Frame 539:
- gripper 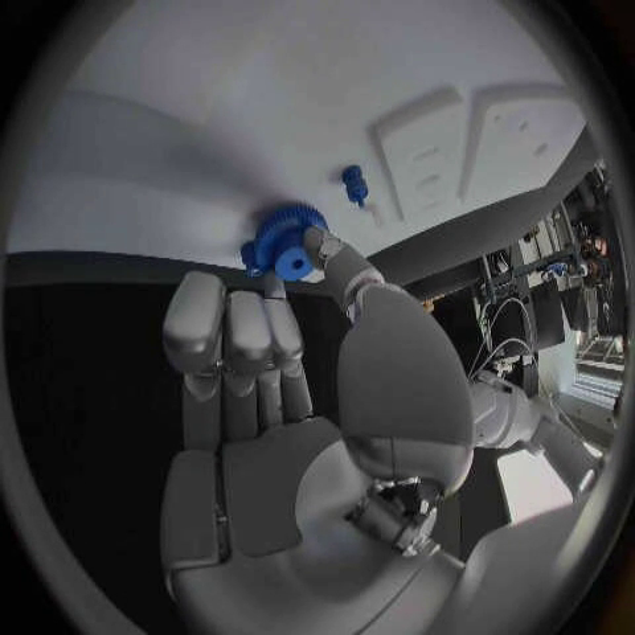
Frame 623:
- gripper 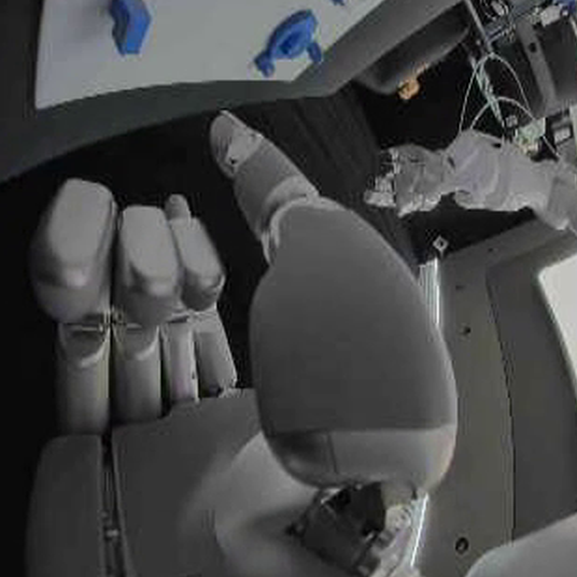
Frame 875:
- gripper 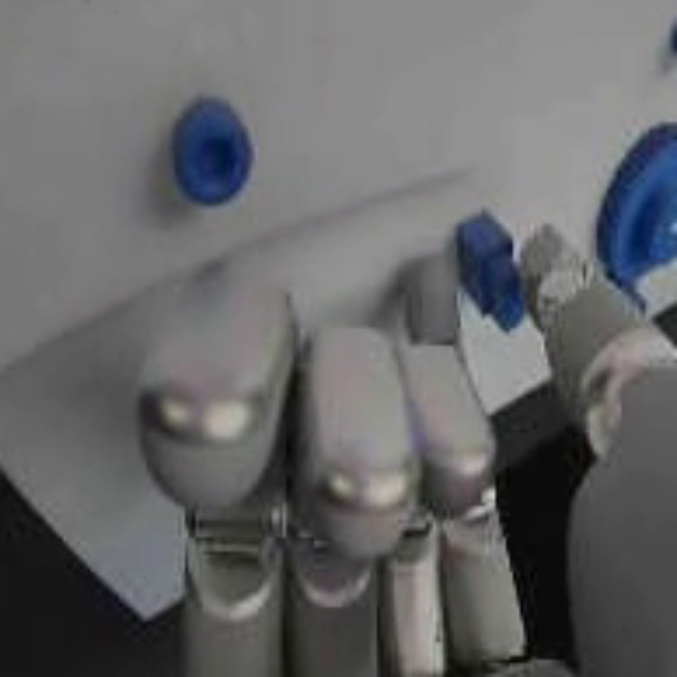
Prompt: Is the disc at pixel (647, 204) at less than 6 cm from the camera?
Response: no

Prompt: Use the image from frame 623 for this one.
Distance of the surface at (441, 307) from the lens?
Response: Roughly 212.0 cm.

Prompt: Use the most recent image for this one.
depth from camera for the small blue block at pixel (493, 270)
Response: Estimated at 13.0 cm.

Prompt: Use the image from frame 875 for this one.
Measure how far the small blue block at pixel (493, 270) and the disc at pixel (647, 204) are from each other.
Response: I'd say 8.6 cm.

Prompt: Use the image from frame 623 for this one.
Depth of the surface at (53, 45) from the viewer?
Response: Approximately 6.6 cm.

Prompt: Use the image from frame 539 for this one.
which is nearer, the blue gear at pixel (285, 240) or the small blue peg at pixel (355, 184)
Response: Going with the small blue peg.

